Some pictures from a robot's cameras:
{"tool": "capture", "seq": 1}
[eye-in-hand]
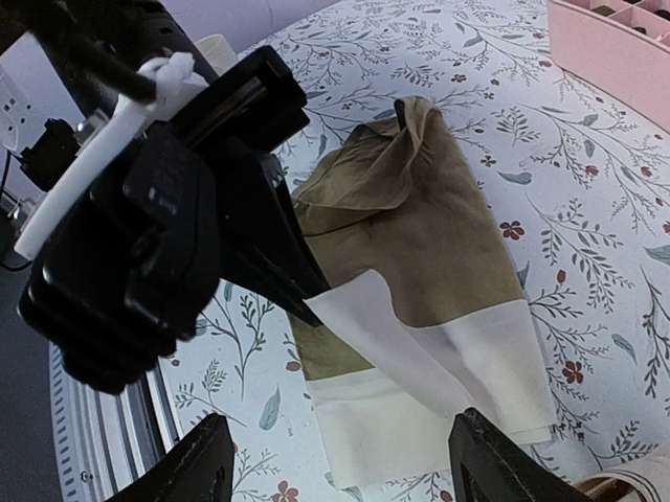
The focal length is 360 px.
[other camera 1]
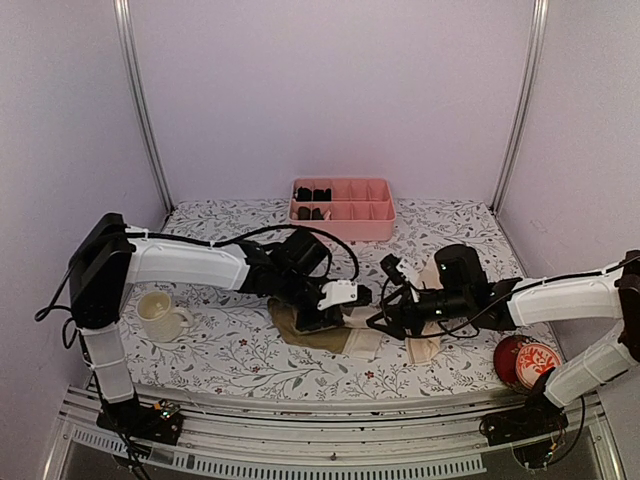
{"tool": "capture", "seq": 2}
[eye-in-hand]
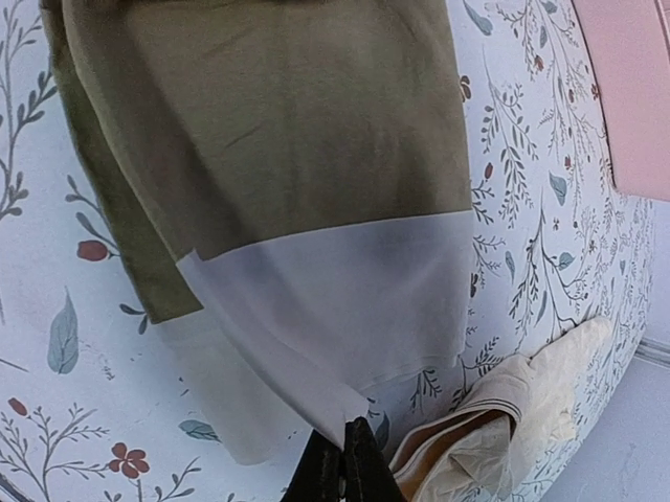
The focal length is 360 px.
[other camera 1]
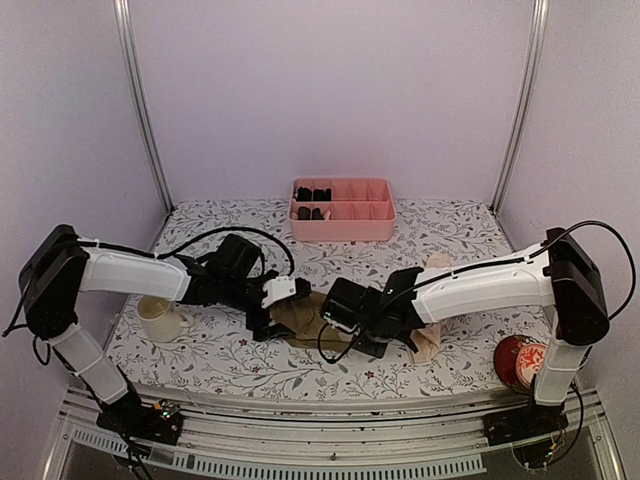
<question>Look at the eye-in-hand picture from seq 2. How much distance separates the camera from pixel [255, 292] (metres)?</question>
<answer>About 0.122 m.</answer>
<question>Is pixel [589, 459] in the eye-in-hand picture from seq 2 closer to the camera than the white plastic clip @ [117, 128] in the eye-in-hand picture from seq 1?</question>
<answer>Nope.</answer>
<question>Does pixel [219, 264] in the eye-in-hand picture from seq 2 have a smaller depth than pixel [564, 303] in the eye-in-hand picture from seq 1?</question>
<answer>Yep.</answer>
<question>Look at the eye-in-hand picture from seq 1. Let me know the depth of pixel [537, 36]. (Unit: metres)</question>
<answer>About 0.342 m.</answer>
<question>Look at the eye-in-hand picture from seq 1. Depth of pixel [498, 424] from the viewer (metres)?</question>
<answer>About 0.167 m.</answer>
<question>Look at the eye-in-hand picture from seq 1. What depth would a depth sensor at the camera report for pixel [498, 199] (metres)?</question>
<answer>About 0.243 m.</answer>
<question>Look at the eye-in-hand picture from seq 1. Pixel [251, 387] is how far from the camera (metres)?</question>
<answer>About 0.225 m.</answer>
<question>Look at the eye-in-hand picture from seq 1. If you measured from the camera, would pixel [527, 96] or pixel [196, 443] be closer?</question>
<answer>Pixel [196, 443].</answer>
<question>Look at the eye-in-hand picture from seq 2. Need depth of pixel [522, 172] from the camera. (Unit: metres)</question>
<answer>About 0.194 m.</answer>
